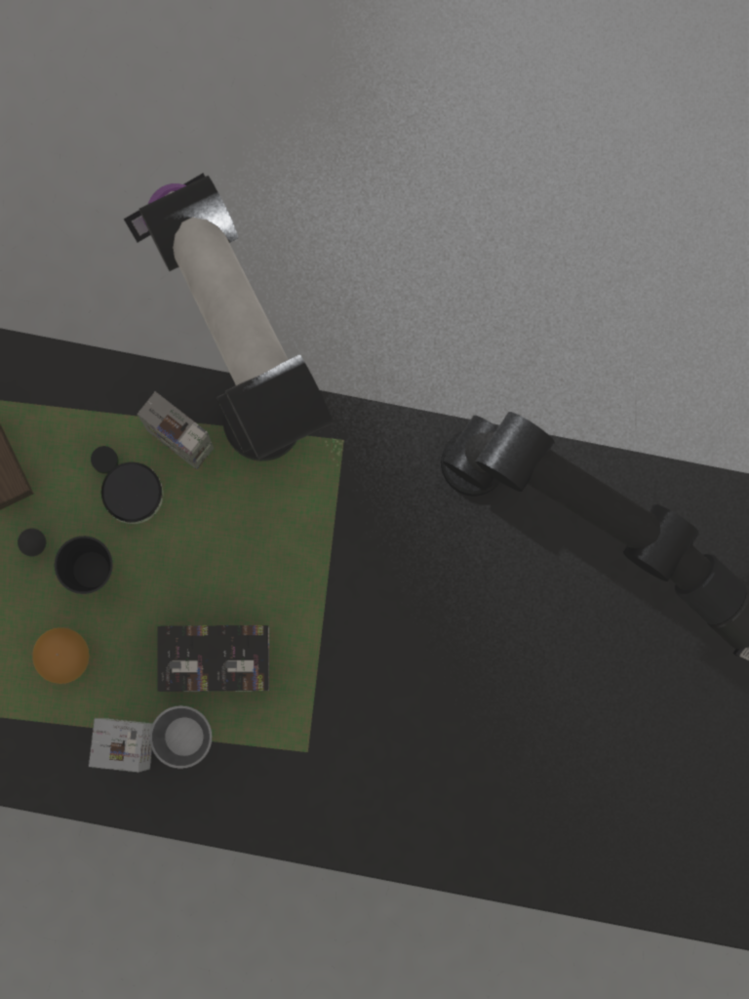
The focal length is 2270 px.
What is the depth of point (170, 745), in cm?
316.3
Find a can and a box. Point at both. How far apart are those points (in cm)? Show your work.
Can: at (132, 493), depth: about 316.5 cm
Box: at (213, 658), depth: about 311.5 cm
Gap across the image: about 25.5 cm
Depth gap = 316.5 - 311.5 = 5.0 cm
Total distance = sqrt(gap across the image^2 + depth gap^2) = sqrt(25.5^2 + 5.0^2) = 26.0 cm
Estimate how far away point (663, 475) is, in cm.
322.0
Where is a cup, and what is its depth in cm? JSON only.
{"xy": [83, 565], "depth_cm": 318.5}
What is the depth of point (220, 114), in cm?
407.3
